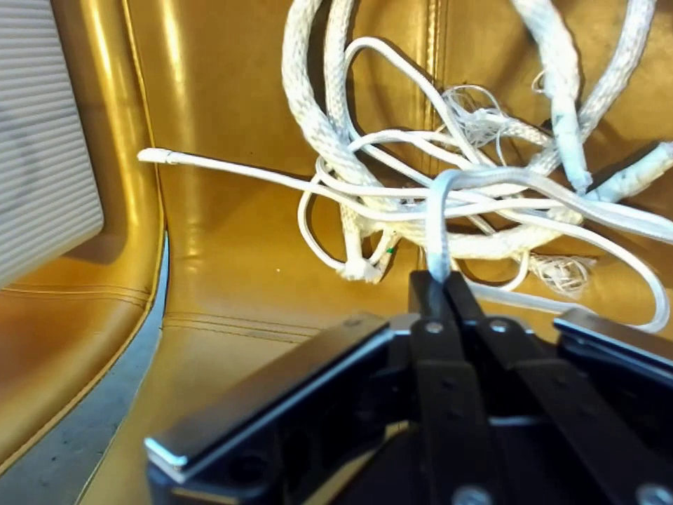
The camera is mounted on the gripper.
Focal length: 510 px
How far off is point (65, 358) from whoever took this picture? 15.2 inches
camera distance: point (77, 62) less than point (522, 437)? No
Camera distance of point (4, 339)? 16.9 inches
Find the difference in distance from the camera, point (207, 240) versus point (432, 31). 3.8 inches
